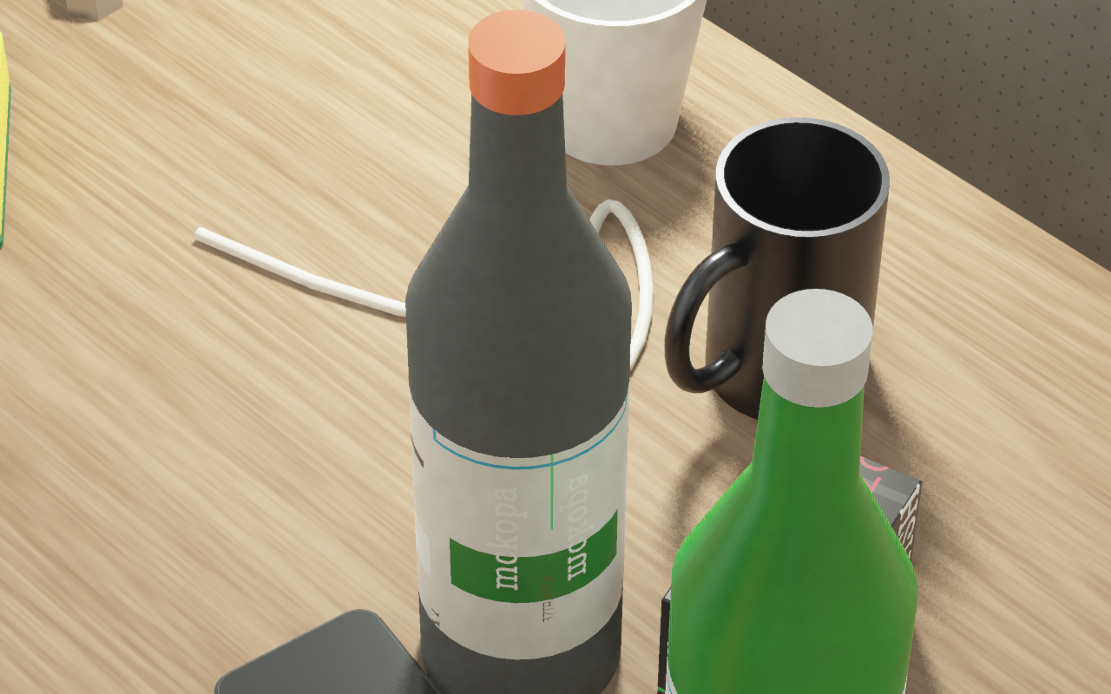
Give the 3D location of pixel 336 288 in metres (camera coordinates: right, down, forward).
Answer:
(-0.092, -0.025, 1.281)

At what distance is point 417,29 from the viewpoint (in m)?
1.404

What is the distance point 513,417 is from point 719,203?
204 mm

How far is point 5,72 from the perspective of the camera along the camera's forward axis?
1354 mm

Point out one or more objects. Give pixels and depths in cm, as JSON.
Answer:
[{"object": "mug", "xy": [775, 261], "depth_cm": 117.1}]

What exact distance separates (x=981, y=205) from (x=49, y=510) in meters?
0.422

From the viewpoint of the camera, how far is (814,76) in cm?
150.6

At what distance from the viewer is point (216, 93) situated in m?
1.373

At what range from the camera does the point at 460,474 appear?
40.86 inches

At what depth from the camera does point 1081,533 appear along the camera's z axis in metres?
1.198

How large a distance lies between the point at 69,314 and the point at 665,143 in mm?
272

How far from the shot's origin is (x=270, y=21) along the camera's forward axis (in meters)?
1.407

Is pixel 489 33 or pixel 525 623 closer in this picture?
pixel 489 33

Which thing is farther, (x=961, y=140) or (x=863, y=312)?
(x=961, y=140)

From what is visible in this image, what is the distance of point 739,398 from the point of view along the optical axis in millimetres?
1236

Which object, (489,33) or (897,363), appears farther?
(897,363)

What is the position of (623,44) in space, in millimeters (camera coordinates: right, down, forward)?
(28, -126, 1276)

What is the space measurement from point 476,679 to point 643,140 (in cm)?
30.8
